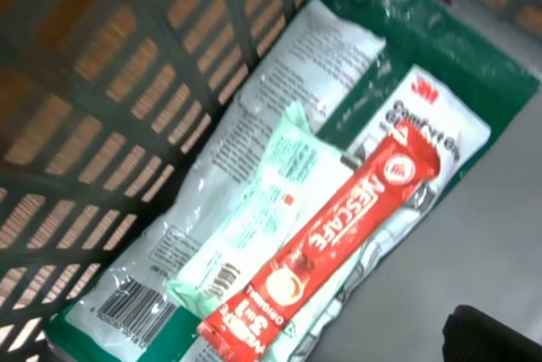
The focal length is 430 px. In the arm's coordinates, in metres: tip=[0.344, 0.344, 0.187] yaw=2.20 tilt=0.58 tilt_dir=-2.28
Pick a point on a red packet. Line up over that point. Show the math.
Red packet: pixel (244, 324)
Where the gripper would land: (254, 272)
Error right in the picture ≈ -0.005 m
Error up in the picture ≈ -0.026 m
Picture right, in the arm's axes = (cos(yaw), sin(yaw)) = (cos(2.20), sin(2.20)) = (-0.589, 0.808)
Picture up, in the arm's axes = (-sin(yaw), cos(yaw)) = (-0.808, -0.589)
Move = error right × picture right + error up × picture up = -0.005 × (-0.589, 0.808) + (-0.026) × (-0.808, -0.589) = (0.024, 0.011) m
Goal = tip + move = (0.344, 0.344) + (0.024, 0.011) = (0.368, 0.355) m
Length of the move = √(0.024² + 0.011²) = 0.026 m
Lined up before moving (within 0.02 m)? 0.026 ≥ 0.02, so no
